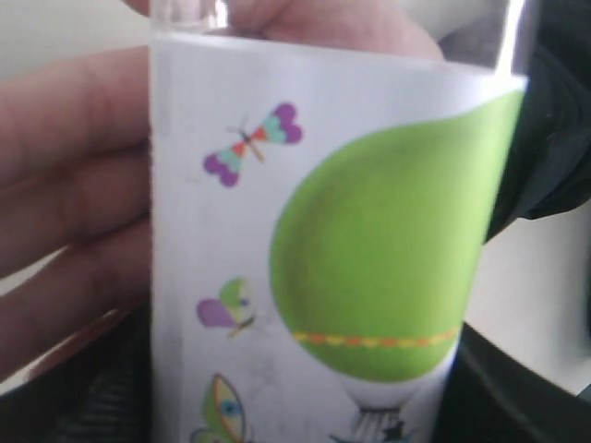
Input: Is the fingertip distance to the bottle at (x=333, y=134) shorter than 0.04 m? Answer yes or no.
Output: no
